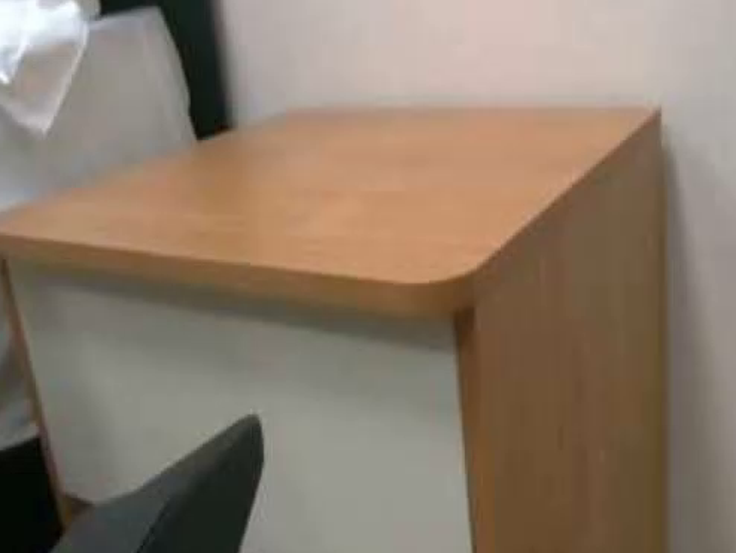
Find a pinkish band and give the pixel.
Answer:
No pinkish band in view.
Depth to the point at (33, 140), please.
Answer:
0.652 metres.
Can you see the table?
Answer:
Yep.
